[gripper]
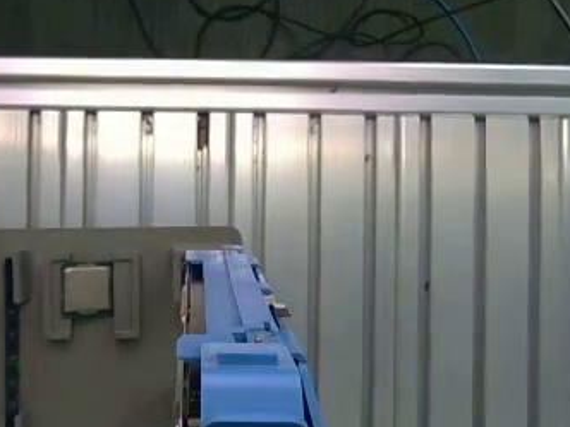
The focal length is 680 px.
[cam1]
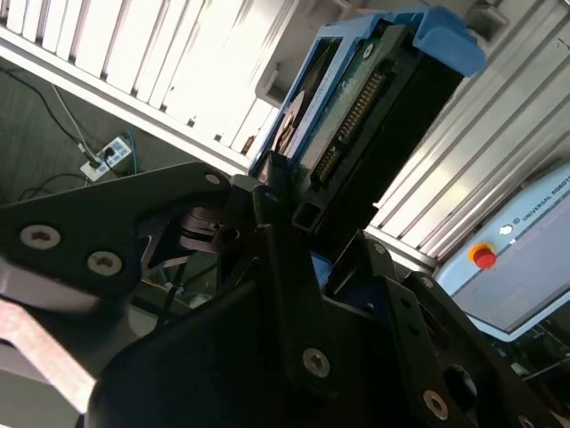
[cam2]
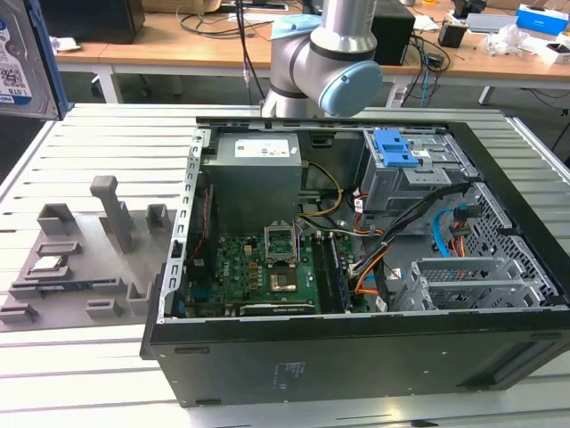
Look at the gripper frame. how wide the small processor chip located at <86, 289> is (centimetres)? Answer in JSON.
{"value_cm": 3.2}
